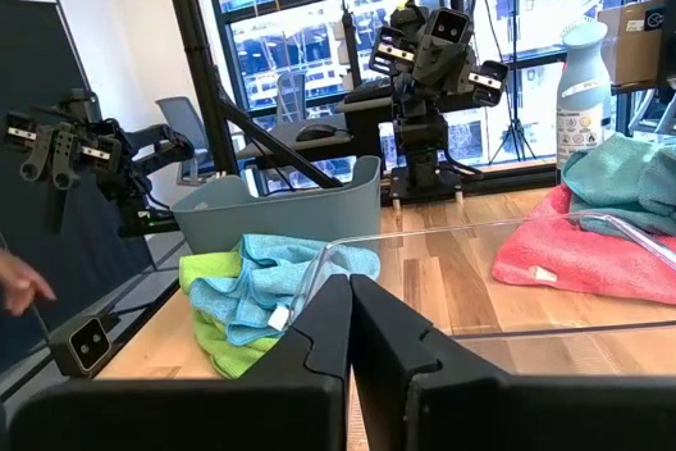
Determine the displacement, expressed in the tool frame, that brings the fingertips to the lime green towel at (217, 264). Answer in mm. left by 127mm, down by 167mm, forward by 347mm
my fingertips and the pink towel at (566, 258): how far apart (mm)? 409mm
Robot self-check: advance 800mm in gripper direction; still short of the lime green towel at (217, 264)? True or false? false
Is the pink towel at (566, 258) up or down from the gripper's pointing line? down
